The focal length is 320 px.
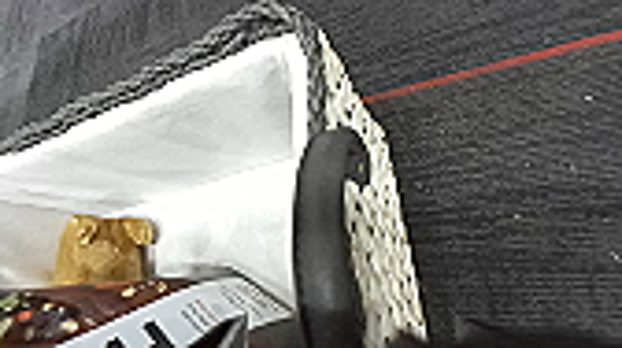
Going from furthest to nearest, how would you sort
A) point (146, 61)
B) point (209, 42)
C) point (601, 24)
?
point (146, 61) → point (601, 24) → point (209, 42)

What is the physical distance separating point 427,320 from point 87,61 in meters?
0.704

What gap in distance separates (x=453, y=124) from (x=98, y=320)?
303 millimetres

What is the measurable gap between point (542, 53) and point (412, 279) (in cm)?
21.1

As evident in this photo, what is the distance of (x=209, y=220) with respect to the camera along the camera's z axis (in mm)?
353

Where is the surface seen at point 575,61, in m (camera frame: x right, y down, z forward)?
(0.213, -0.090, 0.249)

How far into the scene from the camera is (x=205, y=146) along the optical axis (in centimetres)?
27.4

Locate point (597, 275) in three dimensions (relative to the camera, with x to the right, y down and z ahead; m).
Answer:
(0.196, 0.065, 0.212)

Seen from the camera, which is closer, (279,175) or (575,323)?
(575,323)

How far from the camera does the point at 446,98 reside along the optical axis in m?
0.288

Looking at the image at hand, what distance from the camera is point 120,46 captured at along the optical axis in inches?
22.37

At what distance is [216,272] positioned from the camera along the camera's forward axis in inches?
13.01

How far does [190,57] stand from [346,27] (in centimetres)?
22.3

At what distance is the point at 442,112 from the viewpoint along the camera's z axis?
0.939 ft

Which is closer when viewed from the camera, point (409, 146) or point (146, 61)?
point (409, 146)

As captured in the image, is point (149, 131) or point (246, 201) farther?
point (246, 201)

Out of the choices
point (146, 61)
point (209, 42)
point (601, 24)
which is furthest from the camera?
point (146, 61)

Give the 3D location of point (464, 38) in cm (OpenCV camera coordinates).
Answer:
(14.8, -12.6, 29.4)

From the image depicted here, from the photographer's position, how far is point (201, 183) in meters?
0.356

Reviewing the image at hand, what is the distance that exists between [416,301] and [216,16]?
447 mm

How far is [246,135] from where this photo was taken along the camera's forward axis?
0.861 feet

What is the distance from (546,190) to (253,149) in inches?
9.15

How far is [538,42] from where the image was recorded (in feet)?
0.867
